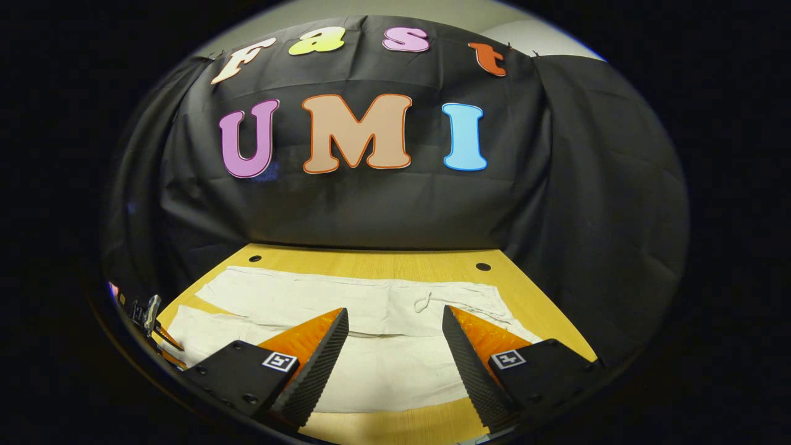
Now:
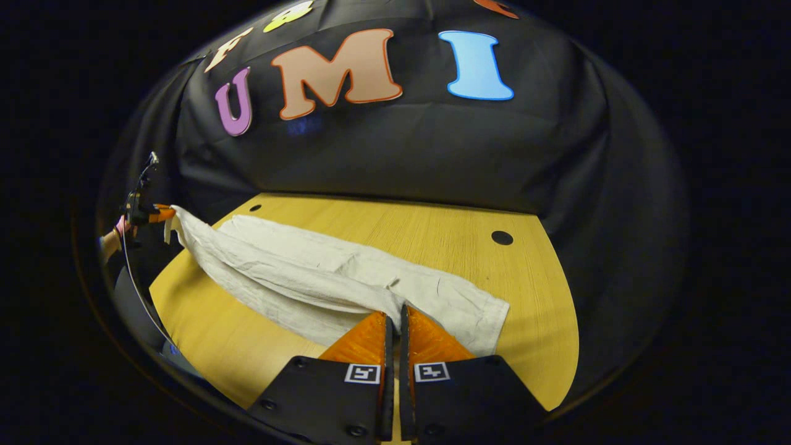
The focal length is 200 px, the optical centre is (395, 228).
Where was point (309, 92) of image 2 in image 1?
[336, 150]
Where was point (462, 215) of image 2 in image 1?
[450, 256]
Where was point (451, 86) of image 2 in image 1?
[446, 160]
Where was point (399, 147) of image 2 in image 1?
[405, 208]
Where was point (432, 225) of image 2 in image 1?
[434, 266]
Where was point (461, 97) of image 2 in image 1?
[452, 168]
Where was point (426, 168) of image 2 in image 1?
[424, 223]
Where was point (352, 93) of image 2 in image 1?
[372, 158]
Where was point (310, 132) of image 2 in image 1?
[324, 186]
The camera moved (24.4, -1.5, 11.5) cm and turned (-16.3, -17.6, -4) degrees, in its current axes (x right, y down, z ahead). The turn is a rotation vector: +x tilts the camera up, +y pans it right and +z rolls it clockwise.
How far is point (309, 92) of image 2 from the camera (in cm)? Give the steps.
In image 1: (336, 150)
Lens distortion: too large to triangulate
Depth ≈ 40.8 cm
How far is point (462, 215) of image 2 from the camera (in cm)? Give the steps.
In image 1: (450, 256)
Lens distortion: small
Corrected for the turn = (450, 256) rotated by (16.3, 17.6, 4) degrees = (524, 205)
Parallax in x = 524 - 462 = 62 px
Pixels from centre = 524 - 395 = 129 px
Depth = (focal length × move right - pixels from centre × move ahead) / parallax = (200 × 24.4 - 129 × 11.5) / 62 = (4880 - 1483.5) / 62 = 3396.5 / 62 = 54.8 cm
